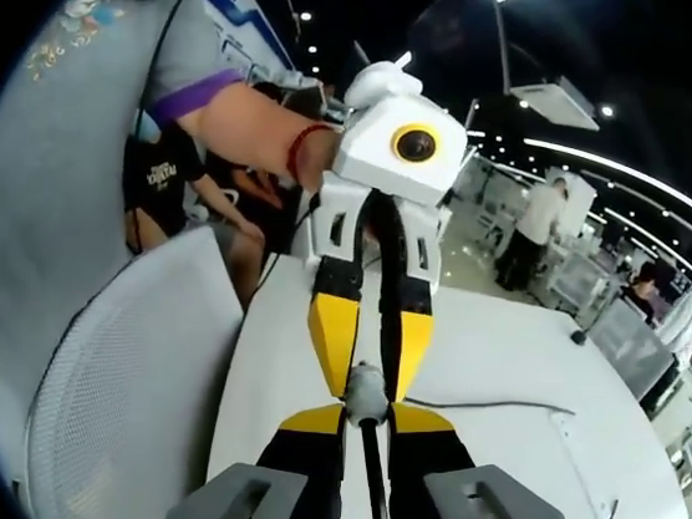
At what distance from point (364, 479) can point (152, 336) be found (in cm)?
28.3

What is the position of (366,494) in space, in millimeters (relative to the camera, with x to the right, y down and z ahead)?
(20, 256, 203)

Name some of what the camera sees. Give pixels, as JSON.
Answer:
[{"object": "cable", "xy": [377, 487]}]

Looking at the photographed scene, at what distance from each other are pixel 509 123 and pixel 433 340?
5601 mm

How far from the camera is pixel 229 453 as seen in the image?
0.210 metres

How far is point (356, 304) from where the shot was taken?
0.127m

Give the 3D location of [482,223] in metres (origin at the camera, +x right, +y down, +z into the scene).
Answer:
(2.511, -0.706, 4.421)

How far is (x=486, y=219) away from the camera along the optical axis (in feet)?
14.377

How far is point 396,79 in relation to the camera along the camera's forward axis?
0.137 meters

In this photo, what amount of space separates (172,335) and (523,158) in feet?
20.093

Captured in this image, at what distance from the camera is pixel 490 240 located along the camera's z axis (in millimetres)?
3979

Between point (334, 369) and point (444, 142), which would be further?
point (444, 142)

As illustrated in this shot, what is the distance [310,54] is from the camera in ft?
11.116

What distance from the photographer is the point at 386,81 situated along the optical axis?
0.134 meters

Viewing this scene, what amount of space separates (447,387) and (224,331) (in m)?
0.370

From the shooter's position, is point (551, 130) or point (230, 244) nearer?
point (230, 244)

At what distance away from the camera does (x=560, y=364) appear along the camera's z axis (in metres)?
0.501

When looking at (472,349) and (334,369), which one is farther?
(472,349)
